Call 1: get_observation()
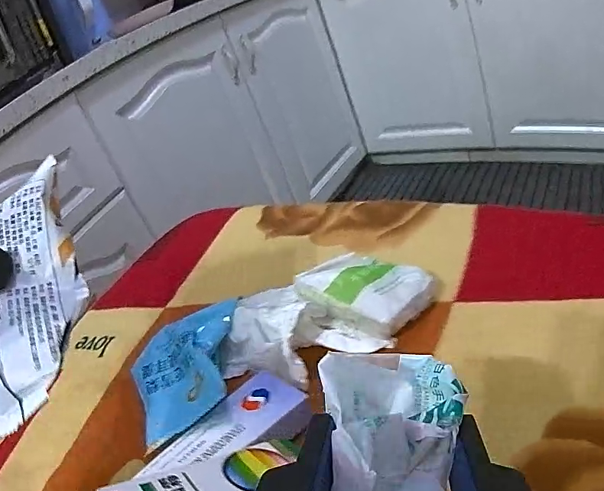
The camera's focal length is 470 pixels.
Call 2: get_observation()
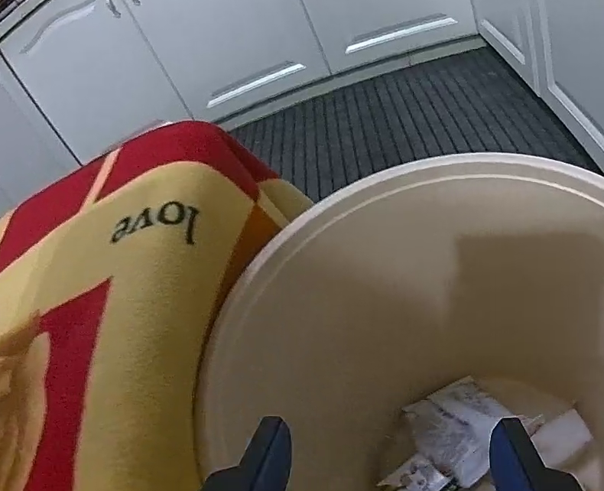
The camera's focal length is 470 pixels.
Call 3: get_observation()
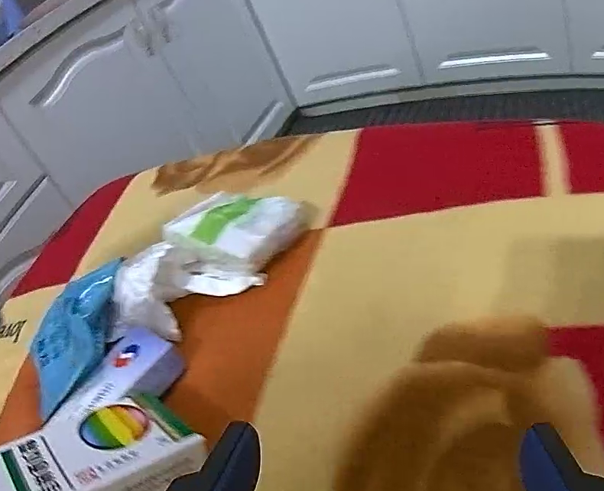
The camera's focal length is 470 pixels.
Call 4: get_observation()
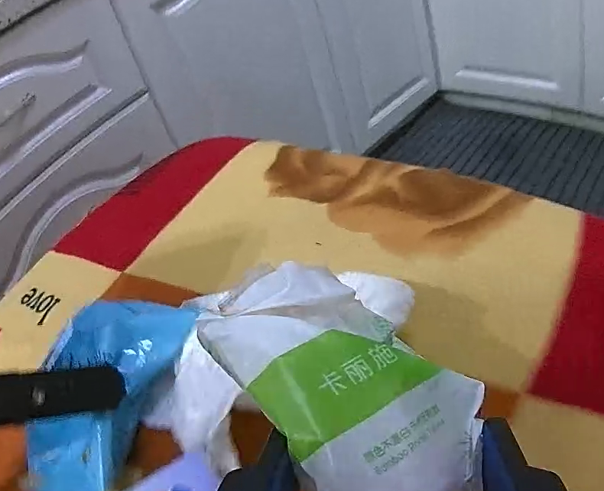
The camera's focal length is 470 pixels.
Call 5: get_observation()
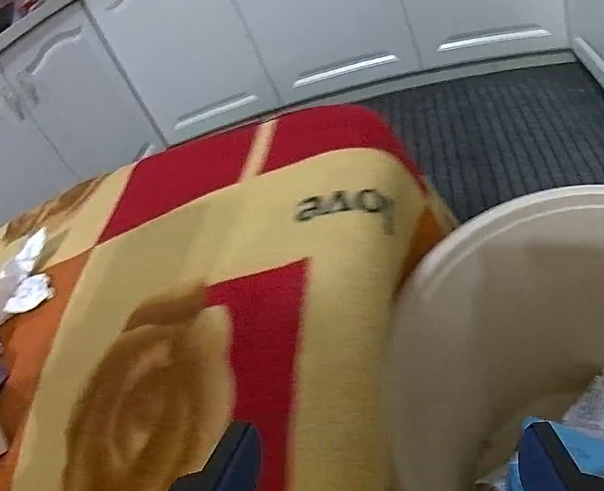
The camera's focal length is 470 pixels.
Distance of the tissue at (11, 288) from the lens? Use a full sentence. Seen from the camera, the tissue at (11, 288) lies at a depth of 317 millimeters.
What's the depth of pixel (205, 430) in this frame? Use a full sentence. Pixel (205, 430) has a depth from the camera of 177 millimeters.
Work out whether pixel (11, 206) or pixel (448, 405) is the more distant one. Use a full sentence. Between pixel (11, 206) and pixel (448, 405), the greater distance from the camera belongs to pixel (11, 206).
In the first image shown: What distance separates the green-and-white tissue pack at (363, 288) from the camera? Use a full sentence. The range from the camera to the green-and-white tissue pack at (363, 288) is 285 millimeters.
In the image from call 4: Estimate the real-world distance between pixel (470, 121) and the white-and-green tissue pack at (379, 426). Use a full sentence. A string stretched from pixel (470, 121) to the white-and-green tissue pack at (379, 426) would measure 1374 millimeters.
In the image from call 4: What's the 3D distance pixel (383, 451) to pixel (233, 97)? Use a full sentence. Going straight from pixel (383, 451) to pixel (233, 97) covers 853 millimeters.
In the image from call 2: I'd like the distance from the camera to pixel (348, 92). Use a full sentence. Measured from the camera, pixel (348, 92) is 1381 millimeters away.
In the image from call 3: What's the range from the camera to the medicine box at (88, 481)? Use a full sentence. The depth of the medicine box at (88, 481) is 151 millimeters.
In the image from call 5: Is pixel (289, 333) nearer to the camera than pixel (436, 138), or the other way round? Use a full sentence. Of pixel (436, 138) and pixel (289, 333), nearest the camera position is pixel (289, 333).
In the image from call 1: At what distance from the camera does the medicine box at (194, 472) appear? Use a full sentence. The distance from the camera to the medicine box at (194, 472) comes out to 187 millimeters.
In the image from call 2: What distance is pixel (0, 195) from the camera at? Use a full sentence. Seen from the camera, pixel (0, 195) lies at a depth of 1147 millimeters.
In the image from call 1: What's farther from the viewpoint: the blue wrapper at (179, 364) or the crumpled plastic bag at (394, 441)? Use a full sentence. Measured from the camera, the farther of the blue wrapper at (179, 364) and the crumpled plastic bag at (394, 441) is the blue wrapper.
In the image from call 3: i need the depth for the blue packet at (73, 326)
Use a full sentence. Measured from the camera, the blue packet at (73, 326) is 267 millimeters away.
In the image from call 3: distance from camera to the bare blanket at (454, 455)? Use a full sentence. Relative to the camera, the bare blanket at (454, 455) sits at a depth of 153 millimeters.
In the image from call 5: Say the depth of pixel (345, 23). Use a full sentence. The distance between the lens and pixel (345, 23) is 1273 millimeters.
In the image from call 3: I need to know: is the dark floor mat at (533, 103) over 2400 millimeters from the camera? No.
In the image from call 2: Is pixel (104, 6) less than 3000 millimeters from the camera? Yes.
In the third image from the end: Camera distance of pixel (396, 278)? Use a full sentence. The range from the camera to pixel (396, 278) is 228 millimeters.
